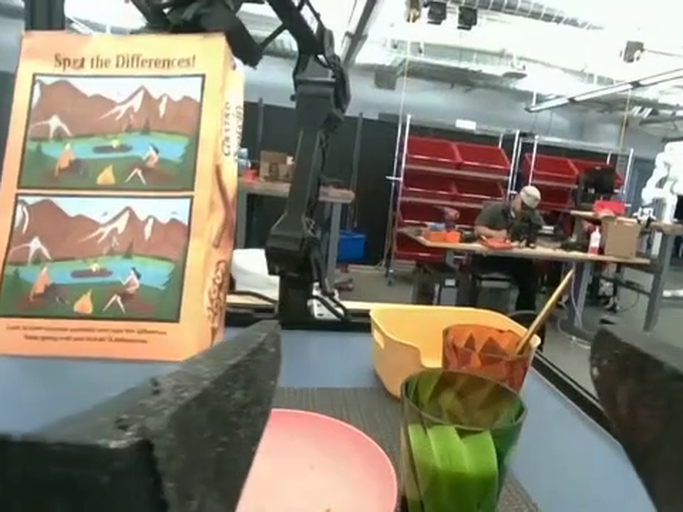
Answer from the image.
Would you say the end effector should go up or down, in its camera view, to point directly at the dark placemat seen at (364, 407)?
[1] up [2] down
2
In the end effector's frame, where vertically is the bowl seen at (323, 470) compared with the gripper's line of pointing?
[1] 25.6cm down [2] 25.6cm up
1
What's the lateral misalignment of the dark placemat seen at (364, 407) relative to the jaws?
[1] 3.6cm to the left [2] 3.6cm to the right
1
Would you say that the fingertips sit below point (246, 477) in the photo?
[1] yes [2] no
2
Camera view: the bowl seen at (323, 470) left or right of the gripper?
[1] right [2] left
2
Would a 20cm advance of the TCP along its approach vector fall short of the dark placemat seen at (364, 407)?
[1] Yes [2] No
1
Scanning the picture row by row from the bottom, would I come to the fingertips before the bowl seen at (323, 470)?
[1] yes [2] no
2
